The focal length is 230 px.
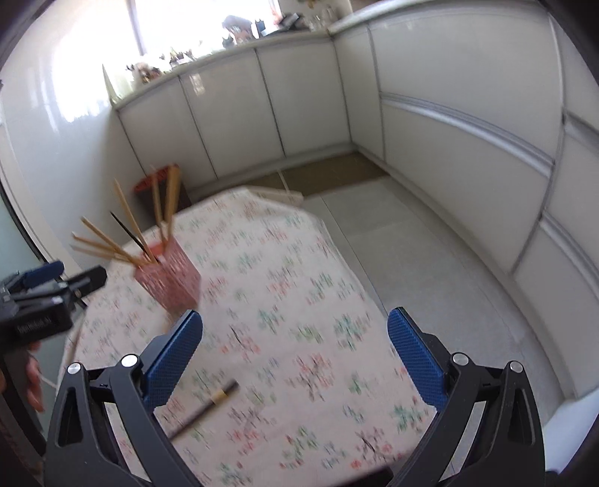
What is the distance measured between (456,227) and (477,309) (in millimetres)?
300

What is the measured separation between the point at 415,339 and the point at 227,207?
53.6cm

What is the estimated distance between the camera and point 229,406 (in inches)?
8.74

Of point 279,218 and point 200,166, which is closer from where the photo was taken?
point 279,218

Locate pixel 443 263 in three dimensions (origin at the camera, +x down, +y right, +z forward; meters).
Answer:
(0.048, 0.452, 0.601)

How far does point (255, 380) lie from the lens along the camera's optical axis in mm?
245

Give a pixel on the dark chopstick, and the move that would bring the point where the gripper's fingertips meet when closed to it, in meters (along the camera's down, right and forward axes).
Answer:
(204, 407), offset (0.164, -0.116, 0.094)

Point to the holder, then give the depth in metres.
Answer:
[169,281], 0.307 metres

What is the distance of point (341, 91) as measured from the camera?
3.356 ft

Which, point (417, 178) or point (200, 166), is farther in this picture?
point (200, 166)

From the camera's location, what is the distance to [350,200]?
933mm

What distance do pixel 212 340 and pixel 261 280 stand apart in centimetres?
12.3

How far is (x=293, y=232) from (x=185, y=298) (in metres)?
0.23

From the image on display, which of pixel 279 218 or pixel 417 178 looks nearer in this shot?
pixel 279 218

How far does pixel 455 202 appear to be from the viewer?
0.58 meters

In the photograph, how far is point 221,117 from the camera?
1.00 m

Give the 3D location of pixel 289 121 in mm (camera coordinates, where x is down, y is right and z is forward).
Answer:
(-671, -35, 1098)

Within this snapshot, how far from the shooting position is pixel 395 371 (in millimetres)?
216

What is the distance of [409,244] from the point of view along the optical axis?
2.260 ft
